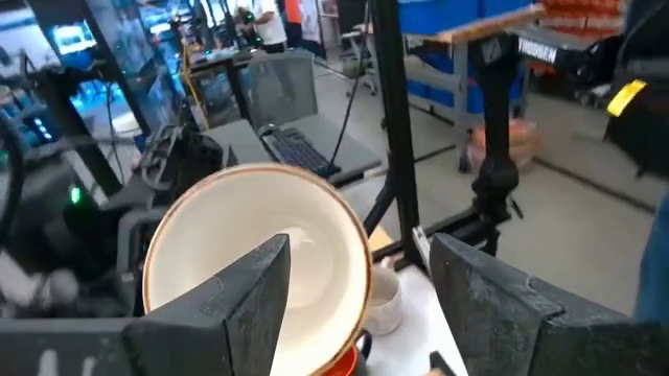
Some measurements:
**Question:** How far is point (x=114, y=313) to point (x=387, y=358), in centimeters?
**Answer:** 49.8

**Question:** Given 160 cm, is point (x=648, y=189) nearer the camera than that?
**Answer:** Nope

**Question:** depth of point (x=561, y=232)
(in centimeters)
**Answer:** 205.8

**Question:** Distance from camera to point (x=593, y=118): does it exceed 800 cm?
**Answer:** Nope

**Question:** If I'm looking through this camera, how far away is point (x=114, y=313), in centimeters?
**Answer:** 21.3

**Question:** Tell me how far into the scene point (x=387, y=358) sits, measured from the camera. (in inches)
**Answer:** 23.5

